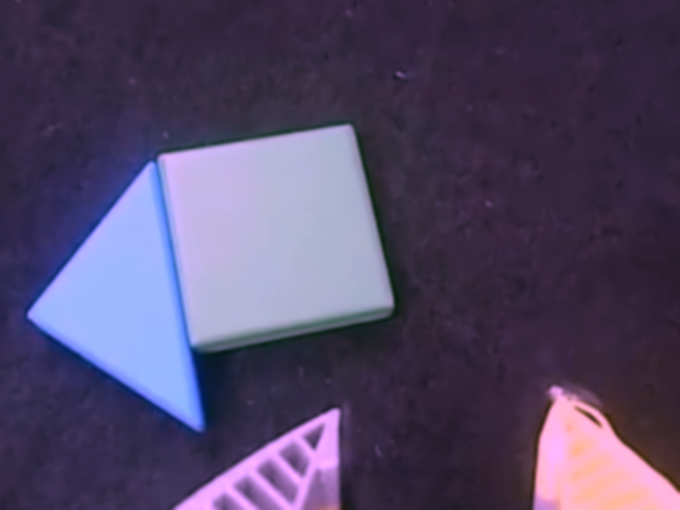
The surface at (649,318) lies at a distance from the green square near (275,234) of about 71 millimeters.
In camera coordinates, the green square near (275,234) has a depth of 155 millimeters.
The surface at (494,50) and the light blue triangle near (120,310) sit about 87 millimeters from each other.
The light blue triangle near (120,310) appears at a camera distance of 150 millimeters.
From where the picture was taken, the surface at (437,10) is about 178 millimeters away.
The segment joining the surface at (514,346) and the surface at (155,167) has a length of 71 millimeters.
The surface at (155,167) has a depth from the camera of 158 millimeters.
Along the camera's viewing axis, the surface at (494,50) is 177 millimeters out.
